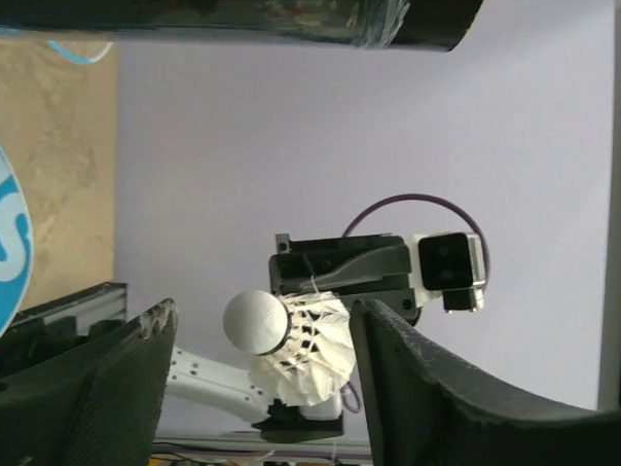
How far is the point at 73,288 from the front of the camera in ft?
2.22

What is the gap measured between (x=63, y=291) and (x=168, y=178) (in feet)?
0.96

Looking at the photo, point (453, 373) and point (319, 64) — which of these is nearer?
point (453, 373)

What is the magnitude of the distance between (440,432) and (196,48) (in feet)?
2.92

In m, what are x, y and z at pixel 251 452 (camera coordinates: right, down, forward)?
(-0.111, 0.409, 0.820)

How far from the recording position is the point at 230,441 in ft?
2.73

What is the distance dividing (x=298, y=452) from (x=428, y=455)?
817 mm

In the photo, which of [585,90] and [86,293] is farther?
[585,90]

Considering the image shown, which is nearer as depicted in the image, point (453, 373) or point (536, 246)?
point (453, 373)

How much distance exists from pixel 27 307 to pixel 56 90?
0.30m

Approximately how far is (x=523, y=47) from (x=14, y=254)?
88.8 centimetres

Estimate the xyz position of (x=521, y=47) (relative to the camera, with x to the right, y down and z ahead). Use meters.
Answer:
(0.392, -0.344, 0.826)

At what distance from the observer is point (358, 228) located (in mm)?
846

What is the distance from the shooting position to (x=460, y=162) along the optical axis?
0.84 m

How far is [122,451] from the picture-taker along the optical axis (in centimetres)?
9.8

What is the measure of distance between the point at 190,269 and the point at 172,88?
349 mm

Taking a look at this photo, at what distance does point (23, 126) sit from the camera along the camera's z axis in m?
0.53

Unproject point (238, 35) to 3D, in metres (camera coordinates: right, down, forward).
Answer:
(-0.016, -0.044, 0.099)

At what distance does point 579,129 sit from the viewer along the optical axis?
826mm

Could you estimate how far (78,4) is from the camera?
0.299 feet

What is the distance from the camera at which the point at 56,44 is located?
53.7 centimetres

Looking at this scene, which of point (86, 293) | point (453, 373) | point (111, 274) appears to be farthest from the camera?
point (111, 274)

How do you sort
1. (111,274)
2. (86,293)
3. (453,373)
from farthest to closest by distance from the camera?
1. (111,274)
2. (86,293)
3. (453,373)
